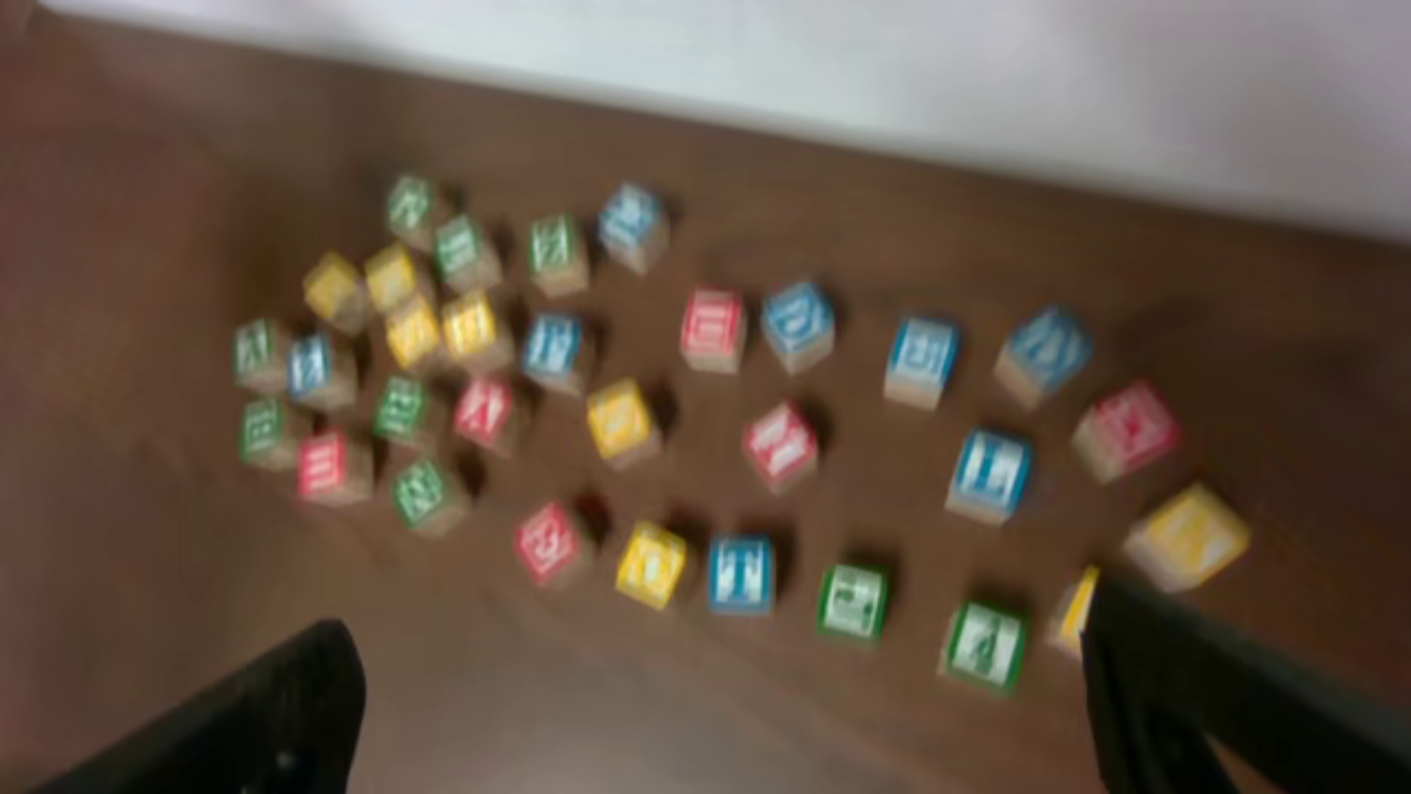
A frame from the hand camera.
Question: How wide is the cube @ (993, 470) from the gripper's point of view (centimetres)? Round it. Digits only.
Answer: 3

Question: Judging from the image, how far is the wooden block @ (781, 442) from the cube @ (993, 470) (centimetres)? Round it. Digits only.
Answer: 11

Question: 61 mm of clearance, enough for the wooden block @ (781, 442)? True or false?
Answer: true

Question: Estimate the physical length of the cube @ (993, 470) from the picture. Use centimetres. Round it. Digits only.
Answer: 4

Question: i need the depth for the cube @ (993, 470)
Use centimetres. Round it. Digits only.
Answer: 35

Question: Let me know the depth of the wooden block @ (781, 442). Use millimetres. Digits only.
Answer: 377

